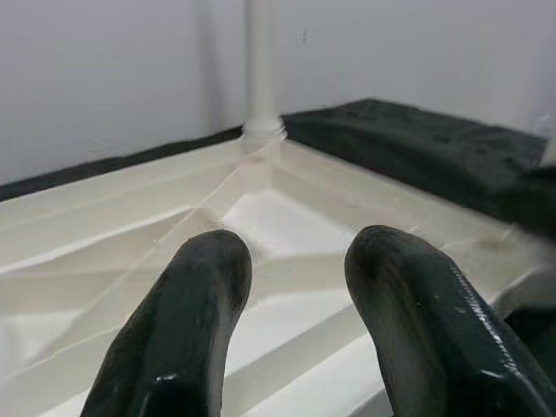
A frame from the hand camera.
Prompt: What's the z-distance of pixel [208, 216] from the camera (mm)?
Response: About 336 millimeters.

Prompt: What is the depth value of pixel [285, 153] (mm)?
Response: It's 401 millimeters away.

Prompt: Between pixel [133, 149] and pixel [317, 200], which is further from where the shot was taken?
Response: I'd go with pixel [133, 149].

Prompt: I want to know how far the ribbed underside at [268, 214] is from the camera. (Unit: mm)
Response: I'd say 347 millimeters.

Prompt: How much distance separates the camera from pixel [121, 262] (mm)?
Response: Looks like 293 millimeters.

Prompt: So how far away from us is pixel [207, 171] in this picture (mm)?
Response: 382 millimeters or so.

Prompt: Given 40 millimeters, is pixel [413, 248] nearer the camera than that? Write 1 for yes and 0 for no.
Response: 0

